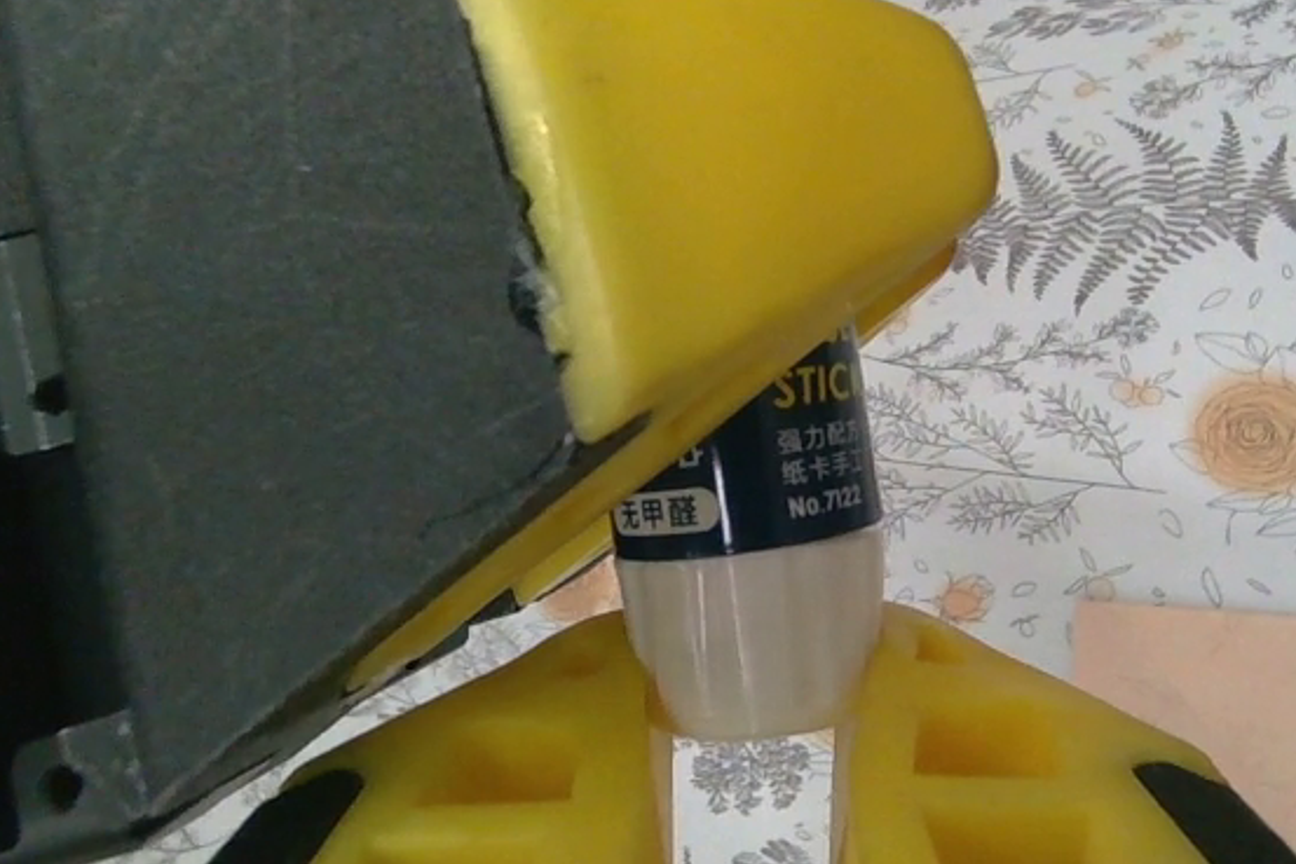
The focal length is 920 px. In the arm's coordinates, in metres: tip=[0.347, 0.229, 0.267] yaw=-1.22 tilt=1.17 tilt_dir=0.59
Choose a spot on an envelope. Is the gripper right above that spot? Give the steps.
Envelope: at (1290, 720)
Where the gripper would land: (742, 668)
Gap right in the image ≈ 0.052 m
Gap up in the image ≈ 0.042 m (as if seen from straight overhead; perspective puts the point's pixel below the landing spot)
Image right, in the arm's axes = (cos(yaw), sin(yaw)) = (cos(-1.22), sin(-1.22)) = (0.344, -0.939)
Image up, in the arm's axes = (-sin(yaw), cos(yaw)) = (0.939, 0.344)
Move = gap right · image right + gap up · image up = 0.052 · (0.344, -0.939) + 0.042 · (0.939, 0.344) = (0.057, -0.034) m
Goal = tip + move = (0.347, 0.229) + (0.057, -0.034) = (0.404, 0.195) m
Distance to move = √(0.057² + (-0.034)²) = 0.066 m
Lined up (within 0.02 m)? 0.066 ≥ 0.02, so no
